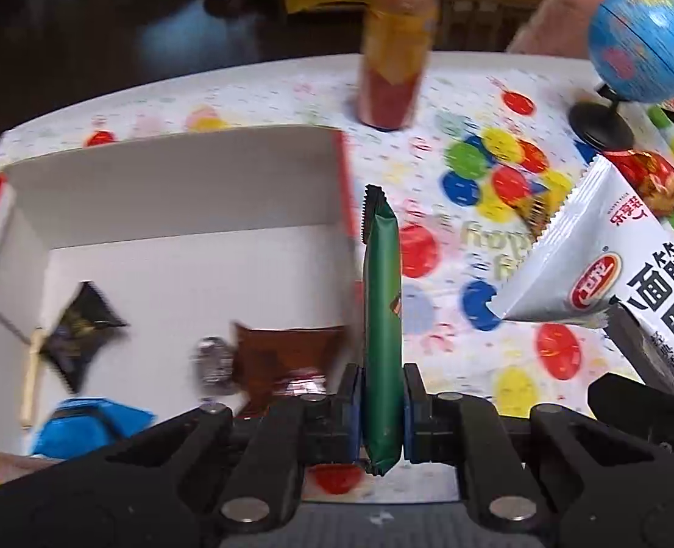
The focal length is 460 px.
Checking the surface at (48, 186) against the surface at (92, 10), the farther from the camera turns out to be the surface at (92, 10).
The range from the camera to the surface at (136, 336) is 0.33 metres.
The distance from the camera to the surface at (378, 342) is 0.12 metres.
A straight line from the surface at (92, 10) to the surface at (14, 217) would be 2.57 metres long.
